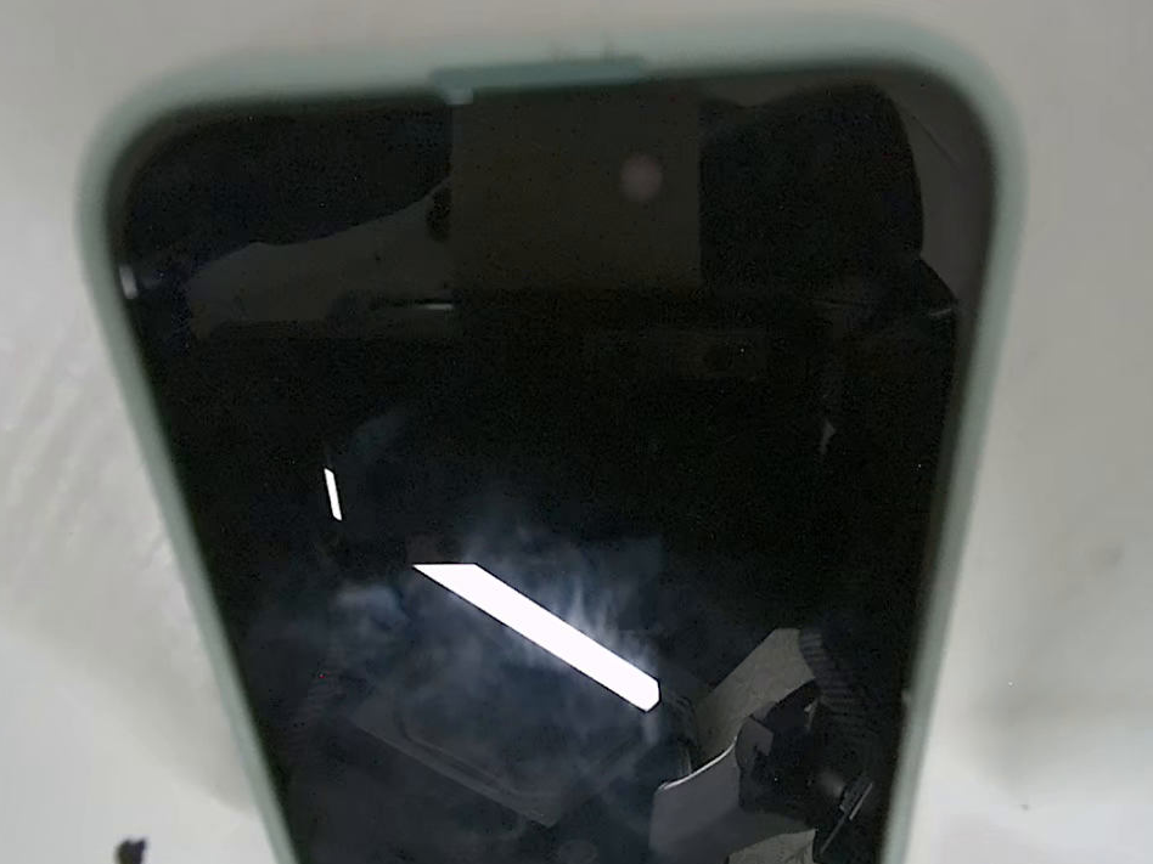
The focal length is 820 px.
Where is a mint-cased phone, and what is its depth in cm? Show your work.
Position in the image: (543, 576)
Edges: (204, 623), (950, 587)
Span in the image = √((950 - 204)² + (623 - 587)²) = 747 px
Actual span ≈ 8.0 cm
Distance from the camera = focal length × actual span / span in the image = 820 × 8.0 / 747 = 8.8 cm
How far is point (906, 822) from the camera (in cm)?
10.3
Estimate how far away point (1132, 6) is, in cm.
6.2
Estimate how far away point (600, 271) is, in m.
0.072
